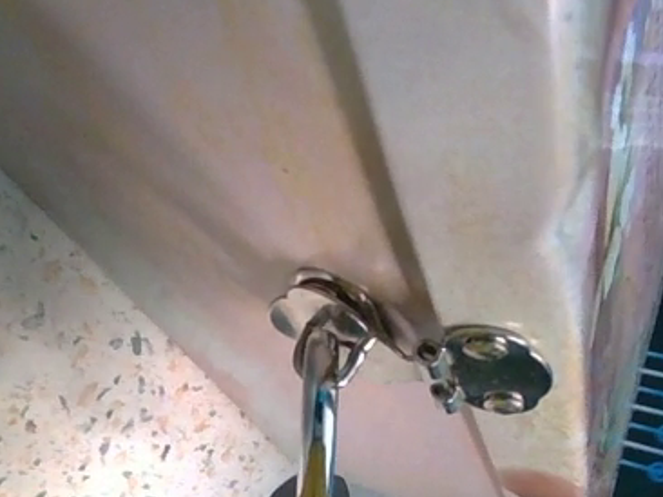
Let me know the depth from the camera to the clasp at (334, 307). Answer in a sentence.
Seen from the camera, the clasp at (334, 307) lies at a depth of 3.4 in.

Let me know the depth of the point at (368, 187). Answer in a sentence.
Seen from the camera, the point at (368, 187) lies at a depth of 2.7 in.

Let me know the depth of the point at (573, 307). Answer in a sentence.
Seen from the camera, the point at (573, 307) lies at a depth of 2.9 in.

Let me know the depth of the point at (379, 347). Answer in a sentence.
Seen from the camera, the point at (379, 347) lies at a depth of 3.7 in.

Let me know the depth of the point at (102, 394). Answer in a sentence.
Seen from the camera, the point at (102, 394) lies at a depth of 5.3 in.

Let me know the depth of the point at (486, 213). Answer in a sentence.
Seen from the camera, the point at (486, 213) lies at a depth of 2.5 in.

